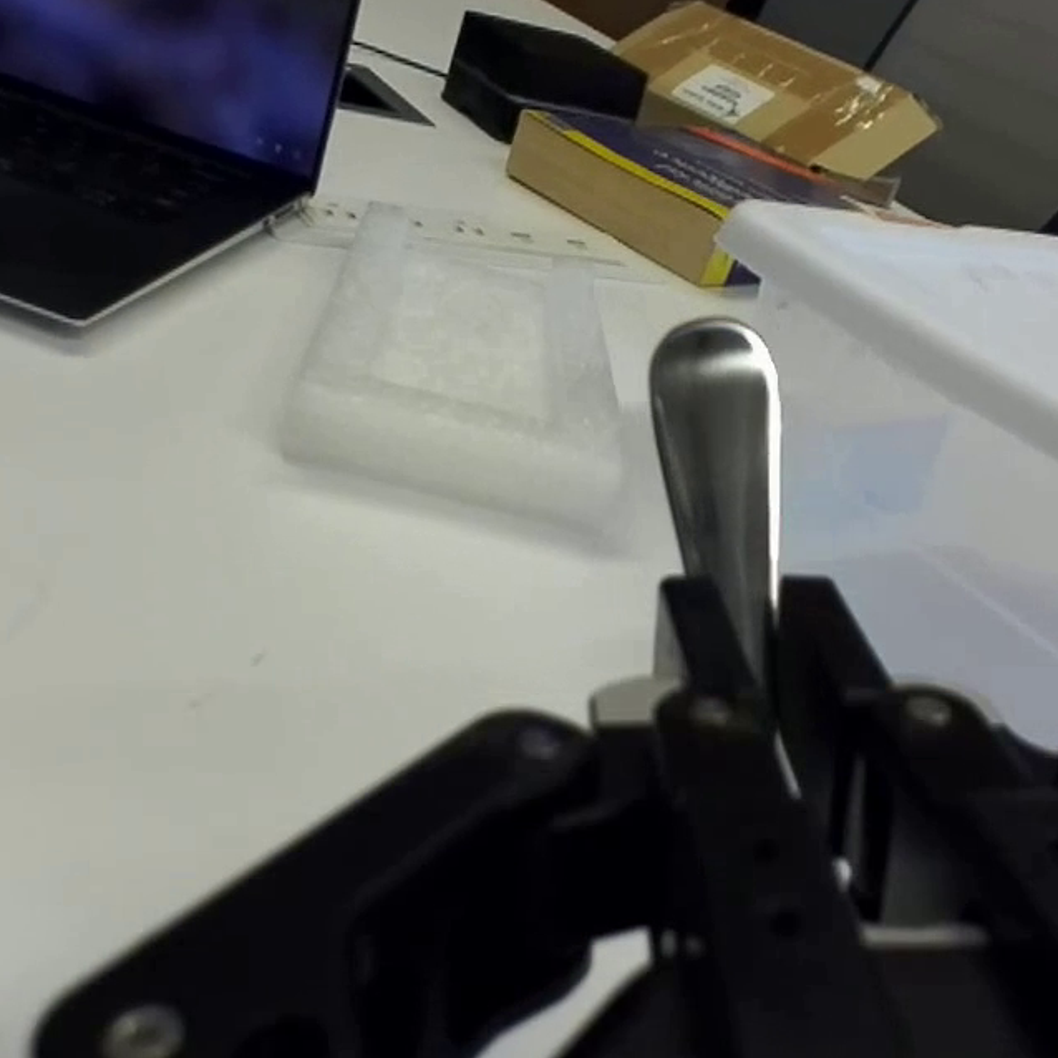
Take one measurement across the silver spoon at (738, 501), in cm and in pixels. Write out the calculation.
True size ~ 1.6 cm
Edge pixels: (668, 505), (779, 500)
Apparent size = sqrt((779 - 668)**2 + (505 - 500)**2) = 111 px
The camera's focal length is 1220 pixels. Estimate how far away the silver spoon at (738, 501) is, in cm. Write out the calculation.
Depth = focal length * true size / apparent size = 1220 * 1.6 / 111 = 17.6 cm
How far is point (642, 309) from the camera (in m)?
0.681
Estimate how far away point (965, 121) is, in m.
1.438
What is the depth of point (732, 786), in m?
0.108
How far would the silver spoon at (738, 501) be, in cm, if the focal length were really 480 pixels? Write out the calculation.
Depth = focal length * true size / apparent size = 480 * 1.6 / 111 = 6.9 cm
